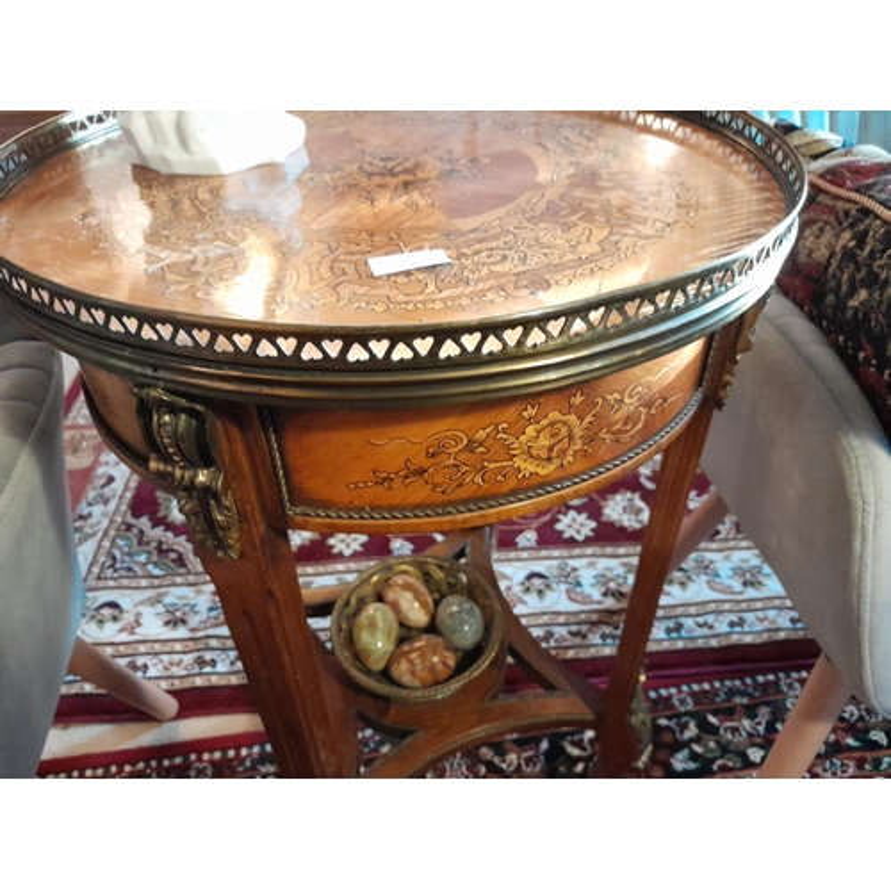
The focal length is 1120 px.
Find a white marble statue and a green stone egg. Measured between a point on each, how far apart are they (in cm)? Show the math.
White marble statue: pixel (209, 139), depth: about 82.0 cm
Green stone egg: pixel (375, 635), depth: about 101.2 cm
Gap across the image: about 41.0 cm
Depth gap = 101.2 - 82.0 = 19.2 cm
Distance = sqrt(gap across the image^2 + depth gap^2) = sqrt(41.0^2 + 19.2^2) = 45.3 cm
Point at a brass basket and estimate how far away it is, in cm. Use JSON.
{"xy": [439, 588], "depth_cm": 108.4}
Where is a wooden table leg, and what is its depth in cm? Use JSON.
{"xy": [654, 569], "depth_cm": 91.2}
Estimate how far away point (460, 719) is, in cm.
100.8
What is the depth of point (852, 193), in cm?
86.0
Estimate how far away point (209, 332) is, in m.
0.629
